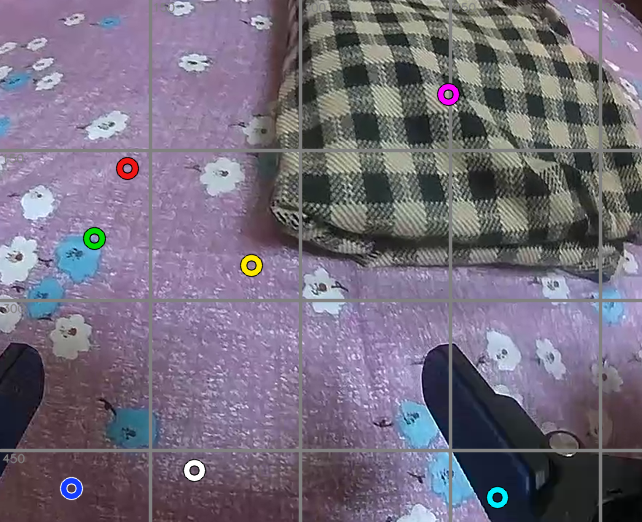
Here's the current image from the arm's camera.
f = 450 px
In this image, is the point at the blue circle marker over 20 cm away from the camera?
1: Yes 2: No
2
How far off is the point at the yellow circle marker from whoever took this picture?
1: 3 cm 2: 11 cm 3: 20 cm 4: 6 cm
3
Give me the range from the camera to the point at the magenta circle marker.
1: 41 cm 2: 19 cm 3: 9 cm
2
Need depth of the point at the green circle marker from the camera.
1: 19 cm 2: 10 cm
1
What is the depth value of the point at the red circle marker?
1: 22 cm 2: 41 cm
1
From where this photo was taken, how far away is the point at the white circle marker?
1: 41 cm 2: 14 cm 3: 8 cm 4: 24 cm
2
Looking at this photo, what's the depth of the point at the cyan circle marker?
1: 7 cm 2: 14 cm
1
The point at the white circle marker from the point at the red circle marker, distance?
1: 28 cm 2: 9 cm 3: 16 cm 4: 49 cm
3
